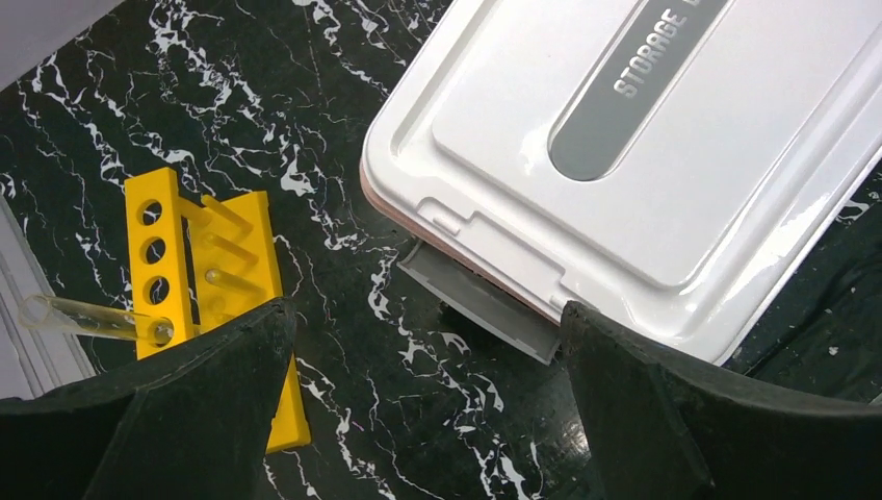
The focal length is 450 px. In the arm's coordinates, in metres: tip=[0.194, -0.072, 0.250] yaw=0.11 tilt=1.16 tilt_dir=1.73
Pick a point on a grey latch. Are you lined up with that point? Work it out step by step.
Grey latch: at (480, 302)
Going straight down, the gripper lands at: (461, 354)
Offset right in the picture ≈ 0.017 m
Offset up in the picture ≈ 0.019 m
Picture right, in the arm's axes = (cos(yaw), sin(yaw)) = (cos(0.11), sin(0.11)) = (0.994, 0.110)
Picture up, in the arm's axes = (-sin(yaw), cos(yaw)) = (-0.110, 0.994)
Move = offset right * picture right + offset up * picture up = 0.017 * (0.994, 0.110) + 0.019 * (-0.110, 0.994) = (0.015, 0.021) m
New position = tip + move = (0.194, -0.072) + (0.015, 0.021) = (0.209, -0.051) m
Distance to move = sqrt(0.015^2 + 0.021^2) = 0.026 m
Lined up (within 0.02 m)? 0.026 >= 0.02, so no
